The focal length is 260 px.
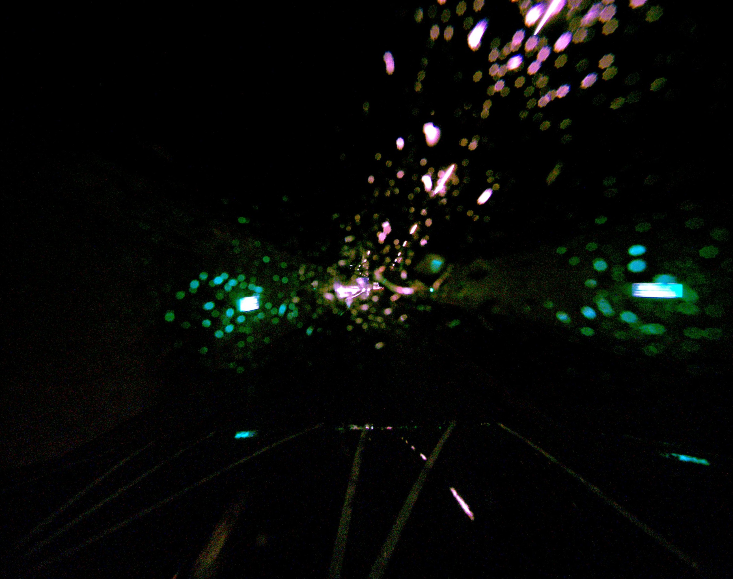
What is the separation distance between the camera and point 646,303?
19.8 ft

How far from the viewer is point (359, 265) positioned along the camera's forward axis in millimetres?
37225

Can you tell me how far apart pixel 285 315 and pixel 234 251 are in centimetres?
383

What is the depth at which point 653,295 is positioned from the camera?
590 cm

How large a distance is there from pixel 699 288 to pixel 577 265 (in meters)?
3.18

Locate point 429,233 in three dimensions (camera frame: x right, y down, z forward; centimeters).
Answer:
(370, -354, 1550)

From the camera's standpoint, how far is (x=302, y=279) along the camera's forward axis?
11.3m

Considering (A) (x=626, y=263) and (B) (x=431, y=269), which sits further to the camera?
(B) (x=431, y=269)

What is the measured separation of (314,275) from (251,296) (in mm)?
7462

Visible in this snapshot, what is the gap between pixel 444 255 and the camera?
24500 mm

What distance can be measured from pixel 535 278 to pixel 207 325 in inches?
443

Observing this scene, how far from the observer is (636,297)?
6.30 metres

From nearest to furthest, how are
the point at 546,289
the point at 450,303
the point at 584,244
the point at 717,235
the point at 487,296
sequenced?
1. the point at 717,235
2. the point at 584,244
3. the point at 546,289
4. the point at 487,296
5. the point at 450,303

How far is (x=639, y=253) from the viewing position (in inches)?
245

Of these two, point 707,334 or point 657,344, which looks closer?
point 707,334

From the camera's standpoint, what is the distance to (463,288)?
19.0 metres

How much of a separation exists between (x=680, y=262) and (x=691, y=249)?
0.30 m

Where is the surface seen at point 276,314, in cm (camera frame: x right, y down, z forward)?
(-291, 69, 814)

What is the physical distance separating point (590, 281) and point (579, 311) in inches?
40.5

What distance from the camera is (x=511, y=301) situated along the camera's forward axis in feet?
39.9

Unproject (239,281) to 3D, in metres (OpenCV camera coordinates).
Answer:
(-2.89, -0.24, 5.77)

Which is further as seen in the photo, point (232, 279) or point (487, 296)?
point (487, 296)

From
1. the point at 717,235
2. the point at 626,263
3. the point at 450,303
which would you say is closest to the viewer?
the point at 717,235
